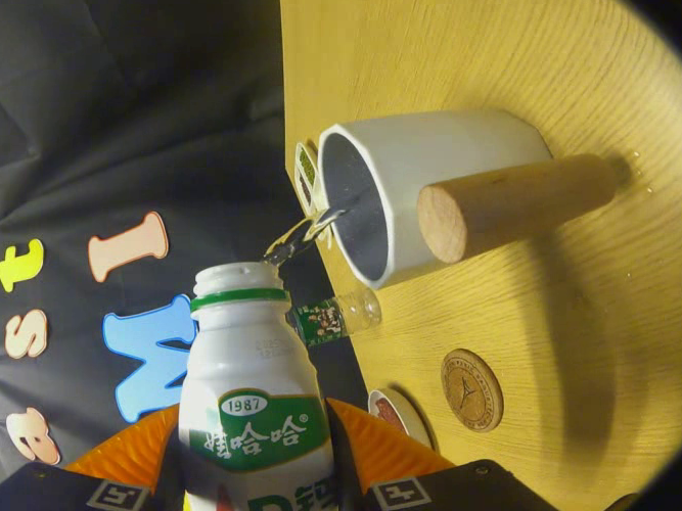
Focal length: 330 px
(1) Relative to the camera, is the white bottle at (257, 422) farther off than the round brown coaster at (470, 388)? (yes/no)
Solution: No.
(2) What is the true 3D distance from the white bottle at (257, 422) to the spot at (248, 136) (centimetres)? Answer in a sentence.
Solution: Measured in 3D, the distance from the white bottle at (257, 422) to the spot at (248, 136) is 106.6 cm.
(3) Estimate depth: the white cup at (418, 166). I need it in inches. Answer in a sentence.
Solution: The white cup at (418, 166) has a depth from the camera of 3.9 in.
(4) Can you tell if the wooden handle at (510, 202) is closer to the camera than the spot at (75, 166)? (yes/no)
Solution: Yes.
